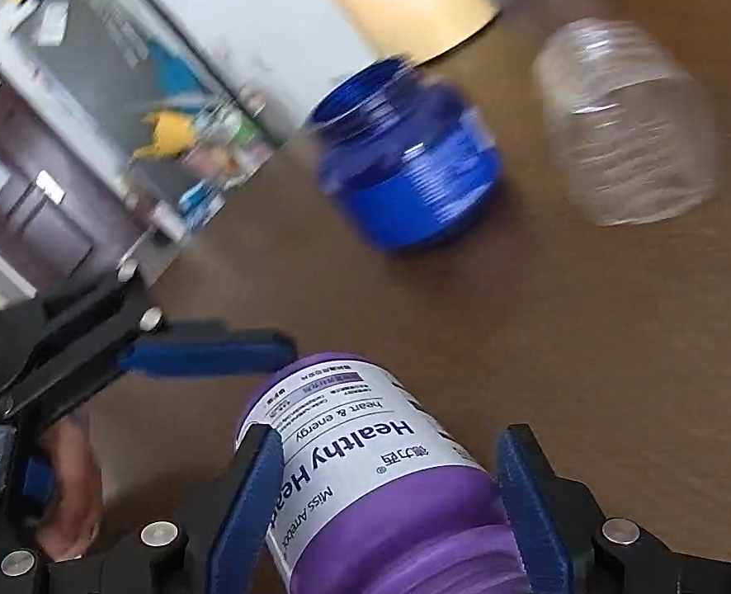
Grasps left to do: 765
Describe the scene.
A wrist or gripper camera looks over a brown tabletop with several containers on it, while black gripper jaws with blue pads reach in from the edges. A labelled container is between the jaws, and others stand farther back. The background is a blurry room with assorted colourful items and a dark door.
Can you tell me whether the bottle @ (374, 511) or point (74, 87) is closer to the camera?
bottle @ (374, 511)
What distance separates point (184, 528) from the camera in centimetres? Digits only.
7.9
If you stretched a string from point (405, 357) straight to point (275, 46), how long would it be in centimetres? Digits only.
146.8
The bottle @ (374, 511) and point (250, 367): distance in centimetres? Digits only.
7.4
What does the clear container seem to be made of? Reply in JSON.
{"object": "clear container", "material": "plastic"}
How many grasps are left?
There are 765 grasps left to do.
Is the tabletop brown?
Yes, the tabletop is brown.
